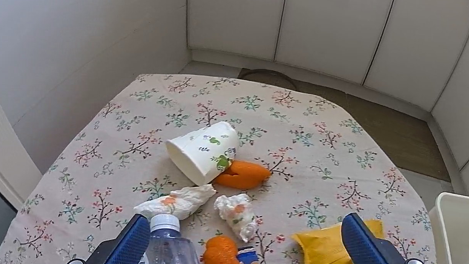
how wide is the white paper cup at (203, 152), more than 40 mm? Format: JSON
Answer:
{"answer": true}
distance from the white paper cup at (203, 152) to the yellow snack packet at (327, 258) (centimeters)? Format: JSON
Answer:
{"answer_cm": 18.5}
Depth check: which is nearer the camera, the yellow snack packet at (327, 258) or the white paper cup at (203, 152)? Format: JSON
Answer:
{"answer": "yellow snack packet"}
